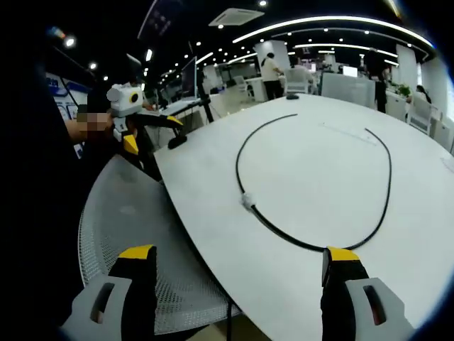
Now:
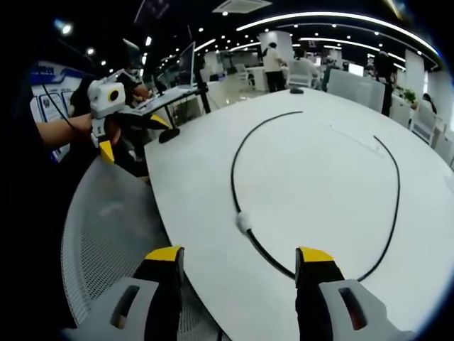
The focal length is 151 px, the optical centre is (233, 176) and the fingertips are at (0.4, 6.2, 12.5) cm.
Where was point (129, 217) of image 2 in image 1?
[145, 215]
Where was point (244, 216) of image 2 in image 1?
[248, 195]
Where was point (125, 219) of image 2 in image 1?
[142, 216]
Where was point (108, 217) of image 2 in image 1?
[124, 214]
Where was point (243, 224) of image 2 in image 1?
[247, 201]
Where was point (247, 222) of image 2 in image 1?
[251, 199]
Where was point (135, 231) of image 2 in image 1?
[152, 227]
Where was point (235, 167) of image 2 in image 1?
[239, 163]
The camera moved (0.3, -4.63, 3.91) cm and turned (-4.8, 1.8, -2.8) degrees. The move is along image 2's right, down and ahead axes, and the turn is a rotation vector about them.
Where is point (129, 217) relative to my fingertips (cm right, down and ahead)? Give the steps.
Same point in image 1: (145, 215)
Lens distortion: too large to triangulate
Estimated depth ≈ 25.4 cm
Right of the camera ≈ -22.0 cm
Down from the camera ≈ 8.6 cm
From the fingertips = (right, down, depth) - fingertips = (-22.0, 8.6, 25.4) - (0.4, 6.2, 12.5) = (-22.4, 2.4, 12.9) cm
Would the fingertips close on that exact spot? no
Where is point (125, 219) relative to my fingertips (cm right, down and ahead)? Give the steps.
Same point in image 1: (142, 216)
Lens distortion: too large to triangulate
Estimated depth ≈ 24.2 cm
Right of the camera ≈ -22.1 cm
Down from the camera ≈ 8.7 cm
From the fingertips = (right, down, depth) - fingertips = (-22.1, 8.7, 24.2) - (0.4, 6.2, 12.5) = (-22.5, 2.5, 11.7) cm
Would the fingertips close on that exact spot? no
